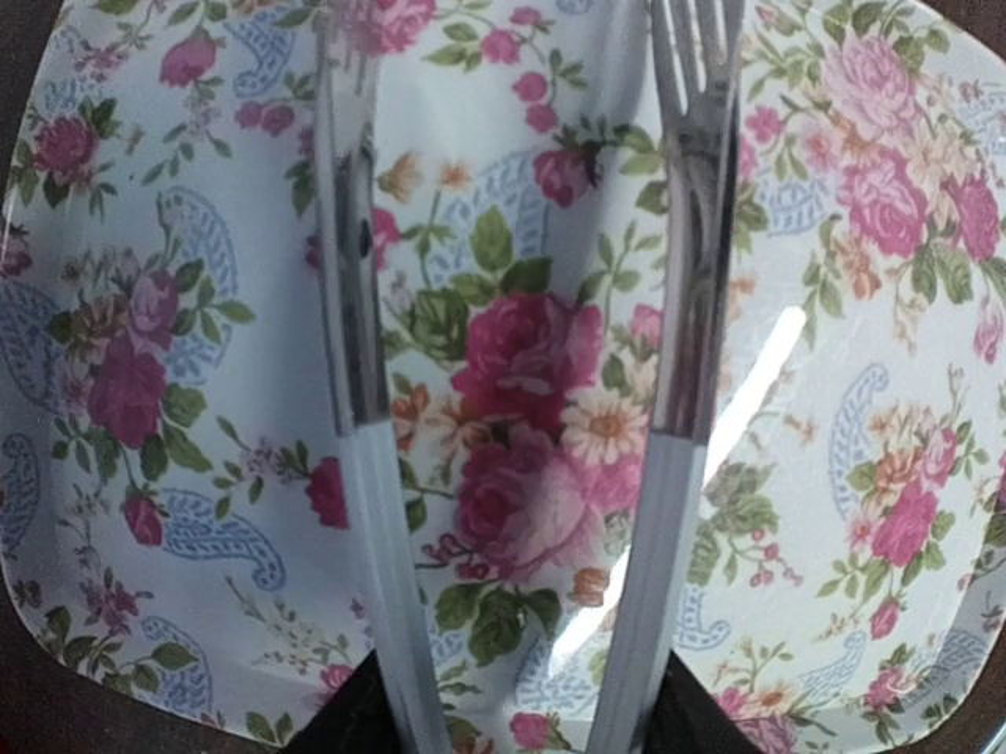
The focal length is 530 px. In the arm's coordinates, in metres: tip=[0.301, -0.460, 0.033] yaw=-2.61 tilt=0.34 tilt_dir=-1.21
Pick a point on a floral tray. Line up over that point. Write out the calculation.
Floral tray: pixel (176, 541)
Spot straight below the gripper: (517, 623)
Error right in the image ≈ -0.081 m
Error up in the image ≈ 0.016 m
Image right, in the arm's axes = (cos(yaw), sin(yaw)) = (cos(-2.61), sin(-2.61)) = (-0.862, -0.507)
Image up, in the arm's axes = (-sin(yaw), cos(yaw)) = (0.507, -0.862)
Move = error right · image right + error up · image up = -0.081 · (-0.862, -0.507) + 0.016 · (0.507, -0.862) = (0.078, 0.027) m
Target = tip + move = (0.301, -0.460) + (0.078, 0.027) = (0.379, -0.433) m
Length of the move = √(0.078² + 0.027²) = 0.083 m
Lined up before the move (within 0.02 m)? 0.083 ≥ 0.02, so no
